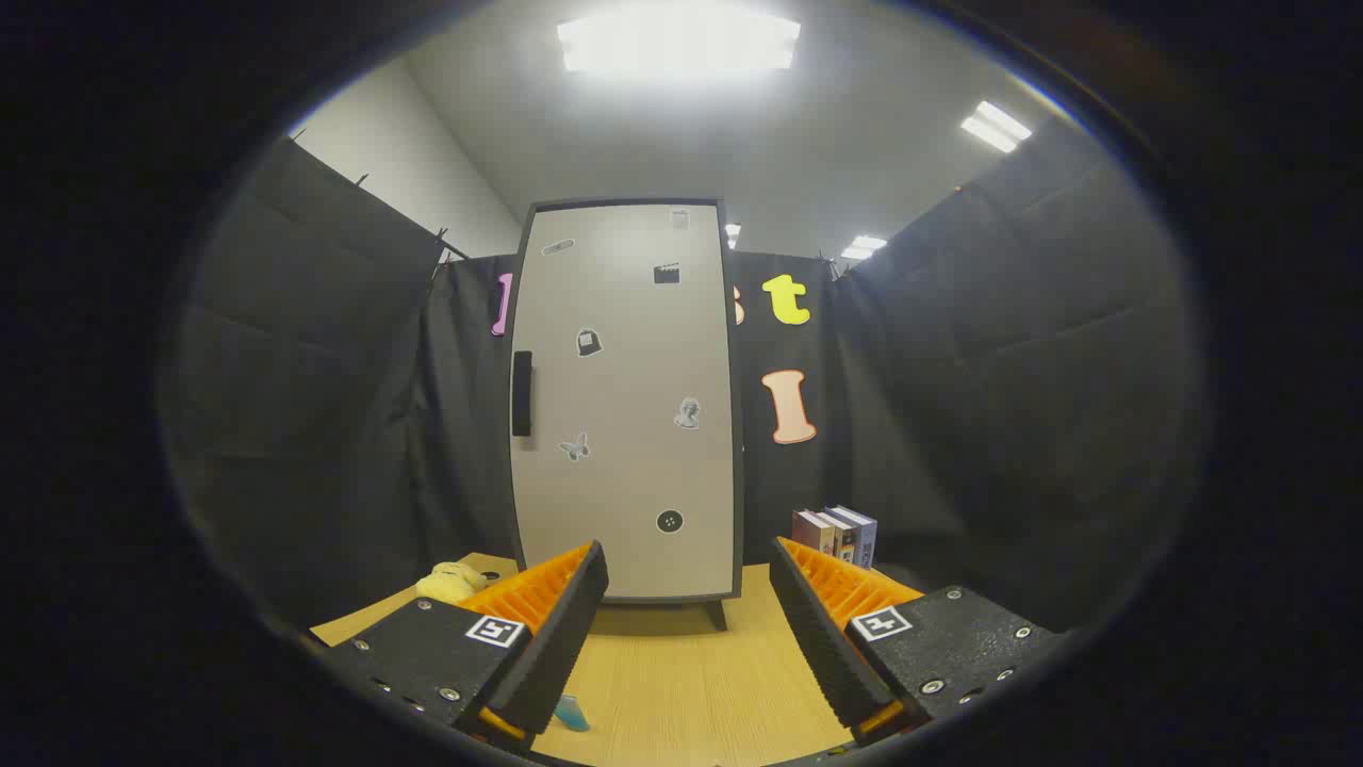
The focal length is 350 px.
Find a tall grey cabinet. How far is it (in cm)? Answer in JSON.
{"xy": [629, 398], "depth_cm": 52.0}
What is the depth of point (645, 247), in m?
0.546
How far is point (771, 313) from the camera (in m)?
1.252
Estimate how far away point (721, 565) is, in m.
0.501
